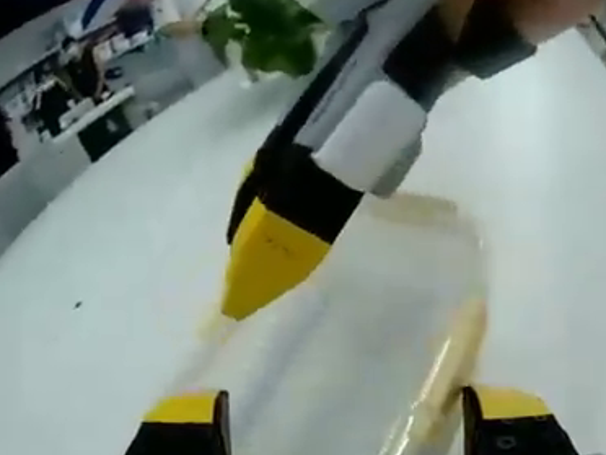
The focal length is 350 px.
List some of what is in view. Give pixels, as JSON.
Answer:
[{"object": "clear plastic container", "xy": [360, 369]}]

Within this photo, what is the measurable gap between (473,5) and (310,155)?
7.2cm

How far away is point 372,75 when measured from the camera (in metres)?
0.086

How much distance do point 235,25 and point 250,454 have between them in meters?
0.608

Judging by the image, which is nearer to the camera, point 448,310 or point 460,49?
point 460,49

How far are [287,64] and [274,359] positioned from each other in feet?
1.767

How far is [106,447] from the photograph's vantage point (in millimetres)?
194

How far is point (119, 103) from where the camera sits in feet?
7.397

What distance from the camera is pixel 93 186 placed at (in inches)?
27.07

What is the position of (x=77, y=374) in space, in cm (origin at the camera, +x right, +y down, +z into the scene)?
(-22.4, 13.8, 26.1)

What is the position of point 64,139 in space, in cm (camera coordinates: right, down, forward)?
(-157.0, -56.2, 180.2)

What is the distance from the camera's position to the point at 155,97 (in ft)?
5.184

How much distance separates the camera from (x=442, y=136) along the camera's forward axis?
1.194 feet

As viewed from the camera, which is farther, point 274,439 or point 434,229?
point 434,229

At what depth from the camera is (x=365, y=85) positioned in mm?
87

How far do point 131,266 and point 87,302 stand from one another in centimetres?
7.3

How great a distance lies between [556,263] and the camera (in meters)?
0.191

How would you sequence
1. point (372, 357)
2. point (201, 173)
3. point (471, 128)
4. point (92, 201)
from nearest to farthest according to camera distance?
point (372, 357) → point (471, 128) → point (201, 173) → point (92, 201)
